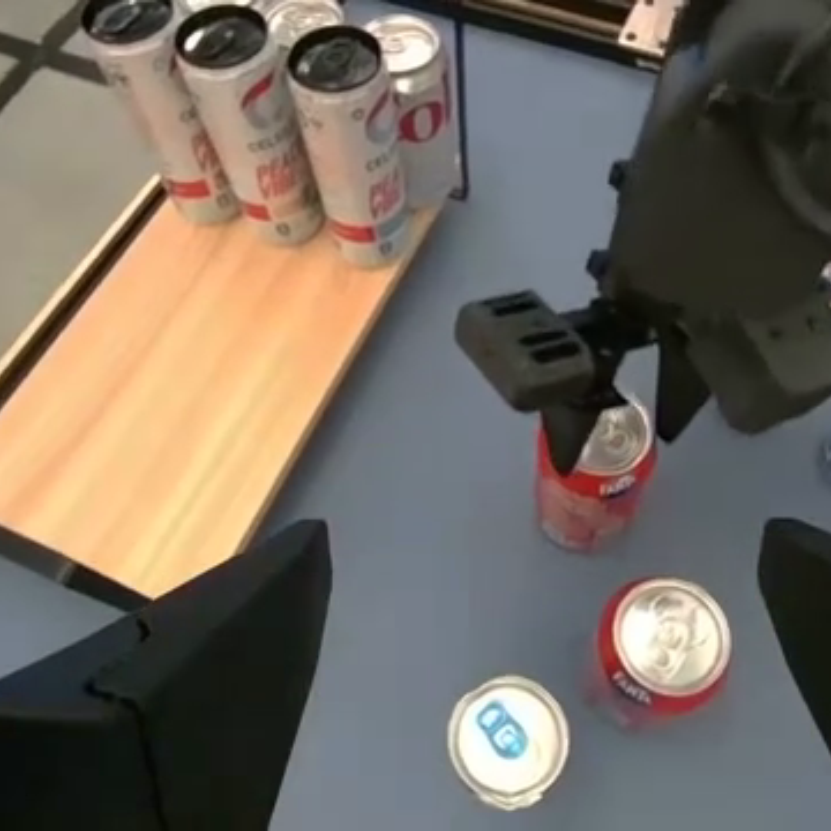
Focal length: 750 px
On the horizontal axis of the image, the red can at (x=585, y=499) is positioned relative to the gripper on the right.
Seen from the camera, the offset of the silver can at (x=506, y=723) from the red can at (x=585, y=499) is 4.5 centimeters left, 8.9 centimeters down and 8.0 centimeters back.
